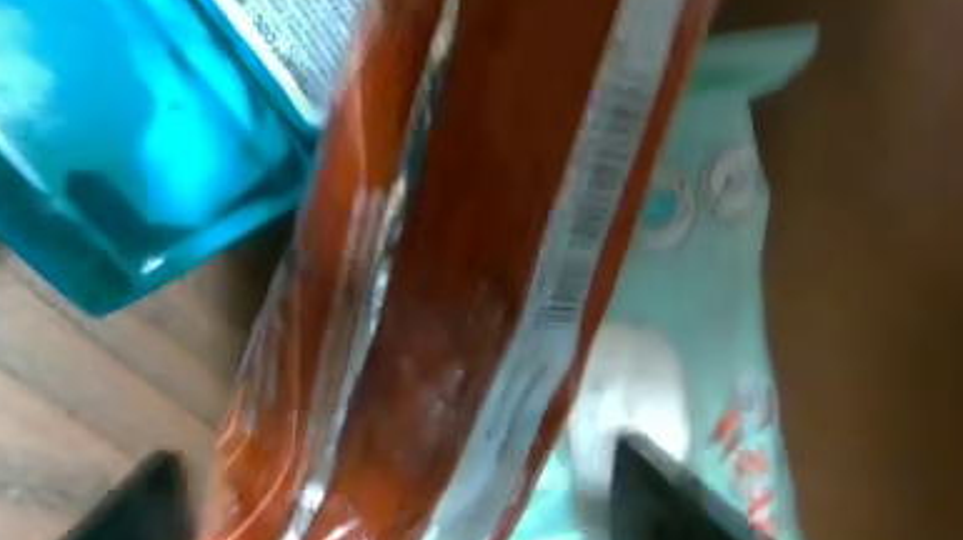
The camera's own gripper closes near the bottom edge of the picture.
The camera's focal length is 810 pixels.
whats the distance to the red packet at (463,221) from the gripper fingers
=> Around 3.7 cm to the red packet at (463,221).
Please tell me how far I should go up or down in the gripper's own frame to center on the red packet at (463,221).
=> Move the gripper 3.5 cm up.
